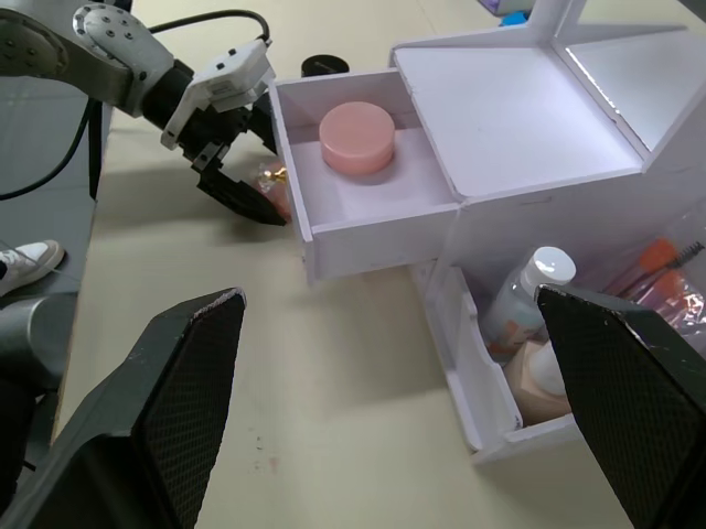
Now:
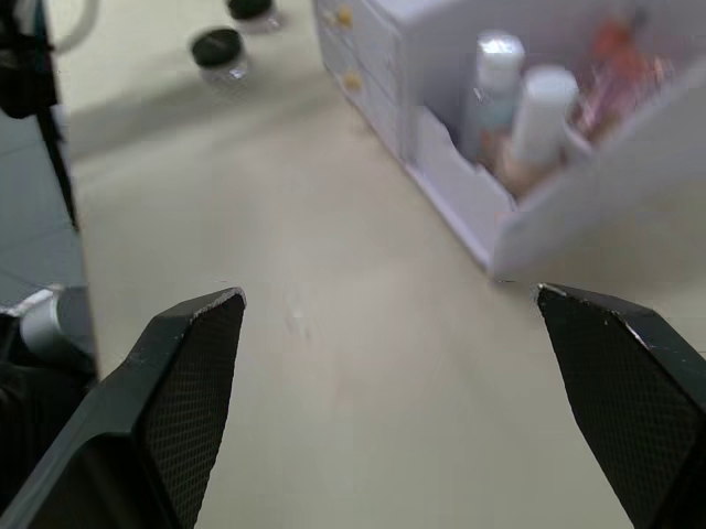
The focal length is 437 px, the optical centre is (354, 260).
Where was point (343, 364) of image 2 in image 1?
[300, 514]
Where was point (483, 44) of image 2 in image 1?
[537, 256]
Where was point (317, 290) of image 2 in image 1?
[297, 418]
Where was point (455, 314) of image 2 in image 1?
[427, 493]
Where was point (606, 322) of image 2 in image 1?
on the gripper
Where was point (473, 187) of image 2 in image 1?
[484, 378]
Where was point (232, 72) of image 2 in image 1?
hidden
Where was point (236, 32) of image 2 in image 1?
hidden
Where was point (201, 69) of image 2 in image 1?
hidden
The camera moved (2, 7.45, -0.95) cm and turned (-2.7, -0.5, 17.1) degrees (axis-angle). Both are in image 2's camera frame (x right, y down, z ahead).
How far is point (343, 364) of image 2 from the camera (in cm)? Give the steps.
Same point in image 1: (300, 514)
Lens distortion: small
Without the rotation = (300, 514) rotated by (2.7, 0.5, -17.1) degrees = (377, 491)
Shift in y = 491 - 364 = 127 px
Pixels from centre = 491 - 260 = 231 px
Depth = (focal length * move down - pixels from centre * move ahead) / shift = (437 * 7.45 - 231 * (-0.95)) / 127 = (3255.65 - (-219.45)) / 127 = 3475.1 / 127 = 27.4 cm
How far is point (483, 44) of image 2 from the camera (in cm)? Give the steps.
Same point in image 1: (537, 256)
Lens distortion: small
Without the rotation = (537, 256) rotated by (2.7, 0.5, -17.1) degrees = (530, 181)
Shift in y = 181 - 44 = 137 px
Pixels from centre = 181 - 260 = -79 px
Depth = (focal length * move down - pixels from centre * move ahead) / shift = (437 * 7.45 - (-79) * (-0.95)) / 137 = (3255.65 - 75.05) / 137 = 3180.6 / 137 = 23.2 cm
